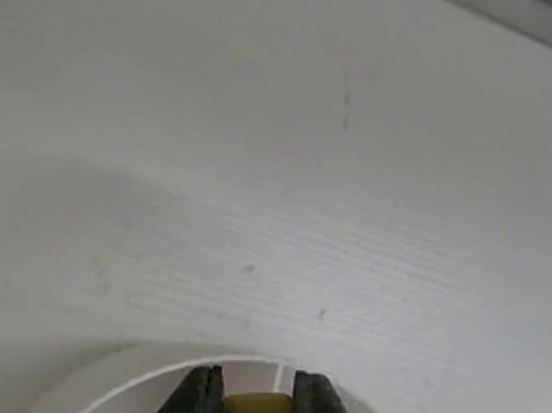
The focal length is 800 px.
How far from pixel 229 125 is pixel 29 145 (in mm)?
82

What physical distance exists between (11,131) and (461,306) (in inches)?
8.51

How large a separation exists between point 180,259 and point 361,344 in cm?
9.3

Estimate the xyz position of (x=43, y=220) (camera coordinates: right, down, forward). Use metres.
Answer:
(-0.090, 0.006, 0.312)

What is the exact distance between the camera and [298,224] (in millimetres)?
352

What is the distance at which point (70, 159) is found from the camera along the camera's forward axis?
1.044ft

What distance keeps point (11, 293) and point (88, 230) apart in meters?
0.038

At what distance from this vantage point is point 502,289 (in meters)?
0.389

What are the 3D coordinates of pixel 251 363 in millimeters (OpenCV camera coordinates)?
(-7, 48, 241)

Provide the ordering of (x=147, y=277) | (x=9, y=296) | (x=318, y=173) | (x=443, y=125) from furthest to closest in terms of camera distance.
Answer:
(x=443, y=125) → (x=318, y=173) → (x=147, y=277) → (x=9, y=296)

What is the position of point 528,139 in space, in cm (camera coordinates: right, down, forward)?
(12.7, -3.3, 40.2)

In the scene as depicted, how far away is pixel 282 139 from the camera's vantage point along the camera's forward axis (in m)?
0.352

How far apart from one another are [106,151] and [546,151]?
22.1cm

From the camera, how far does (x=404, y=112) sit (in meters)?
0.377

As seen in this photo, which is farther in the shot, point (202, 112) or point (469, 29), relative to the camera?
point (469, 29)

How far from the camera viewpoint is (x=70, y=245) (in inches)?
12.40

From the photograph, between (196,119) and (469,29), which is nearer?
(196,119)

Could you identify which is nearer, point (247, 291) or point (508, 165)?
point (247, 291)

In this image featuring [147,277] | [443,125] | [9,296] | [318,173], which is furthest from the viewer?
[443,125]

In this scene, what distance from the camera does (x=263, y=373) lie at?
0.243 meters

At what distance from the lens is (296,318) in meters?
0.347

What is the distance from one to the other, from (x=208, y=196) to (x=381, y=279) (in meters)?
0.090

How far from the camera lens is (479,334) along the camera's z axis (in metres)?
0.382
